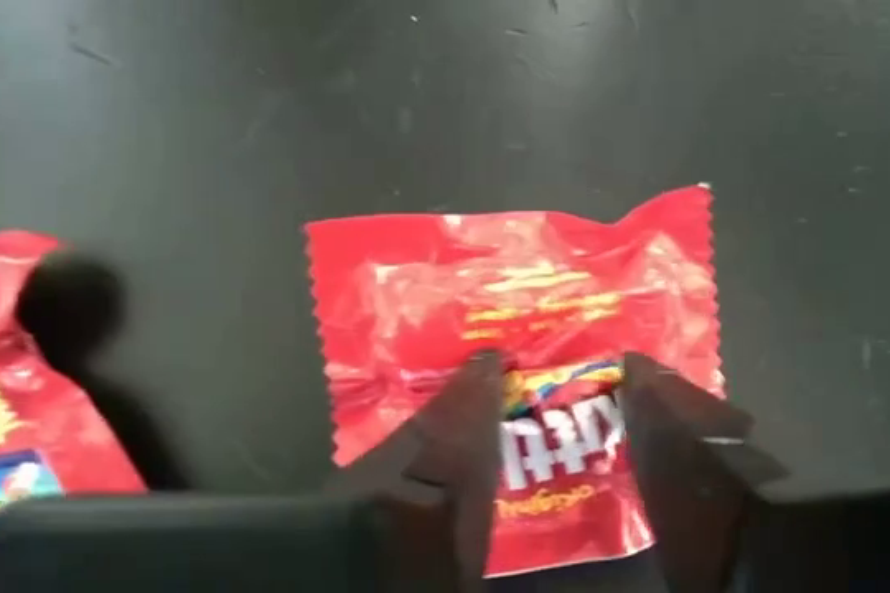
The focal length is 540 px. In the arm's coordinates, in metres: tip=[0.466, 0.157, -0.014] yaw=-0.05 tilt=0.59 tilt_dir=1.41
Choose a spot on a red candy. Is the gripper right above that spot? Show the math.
Red candy: pixel (515, 330)
Where the gripper would land: (555, 384)
Gap right in the image ≈ -0.009 m
Gap up in the image ≈ 0.009 m
Image right, in the arm's axes = (cos(yaw), sin(yaw)) = (cos(-0.05), sin(-0.05)) = (0.999, -0.050)
Image up, in the arm's axes = (-sin(yaw), cos(yaw)) = (0.050, 0.999)
Move = gap right · image right + gap up · image up = -0.009 · (0.999, -0.050) + 0.009 · (0.050, 0.999) = (-0.009, 0.009) m
New position = tip + move = (0.466, 0.157) + (-0.009, 0.009) = (0.457, 0.166) m
Distance to move = √((-0.009)² + 0.009²) = 0.013 m
Lined up (within 0.02 m)? 0.013 < 0.02, so yes
